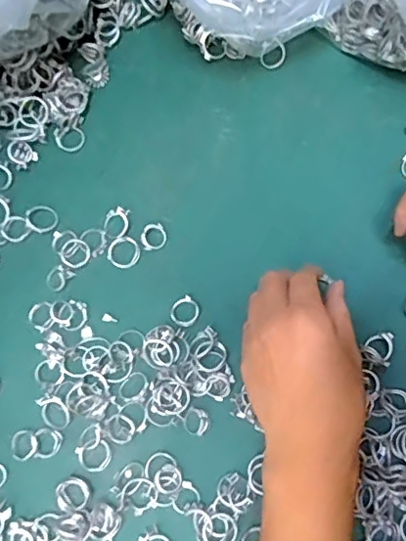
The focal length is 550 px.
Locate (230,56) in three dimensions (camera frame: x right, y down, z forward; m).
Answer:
(0.025, -0.166, 0.445)

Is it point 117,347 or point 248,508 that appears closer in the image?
point 248,508

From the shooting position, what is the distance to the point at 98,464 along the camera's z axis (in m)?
0.376

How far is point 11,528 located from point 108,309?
0.511 feet

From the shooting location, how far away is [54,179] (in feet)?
1.468

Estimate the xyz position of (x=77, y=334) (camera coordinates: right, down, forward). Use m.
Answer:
(-0.084, 0.046, 0.406)

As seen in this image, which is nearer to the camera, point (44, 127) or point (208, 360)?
point (208, 360)

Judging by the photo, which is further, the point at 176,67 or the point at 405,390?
the point at 176,67

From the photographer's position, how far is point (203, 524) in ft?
1.136

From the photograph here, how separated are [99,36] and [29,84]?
0.068 m

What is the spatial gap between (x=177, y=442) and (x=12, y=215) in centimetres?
21.0

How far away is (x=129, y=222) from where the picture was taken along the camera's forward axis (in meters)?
0.420

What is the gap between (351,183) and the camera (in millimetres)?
397

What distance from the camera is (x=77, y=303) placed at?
41.3cm

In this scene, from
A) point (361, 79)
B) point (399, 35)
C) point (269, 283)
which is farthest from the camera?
point (361, 79)

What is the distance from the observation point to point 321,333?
0.913 ft

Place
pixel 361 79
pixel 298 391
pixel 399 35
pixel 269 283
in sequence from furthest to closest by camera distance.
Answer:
pixel 361 79
pixel 399 35
pixel 269 283
pixel 298 391

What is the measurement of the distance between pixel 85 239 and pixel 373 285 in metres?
0.212

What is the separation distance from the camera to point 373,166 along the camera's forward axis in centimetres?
39.7

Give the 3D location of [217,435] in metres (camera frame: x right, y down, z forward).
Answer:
(0.012, 0.112, 0.364)

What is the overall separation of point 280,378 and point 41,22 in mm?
298

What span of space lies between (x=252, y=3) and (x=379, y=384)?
0.294m

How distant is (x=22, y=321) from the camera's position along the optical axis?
41.8 centimetres
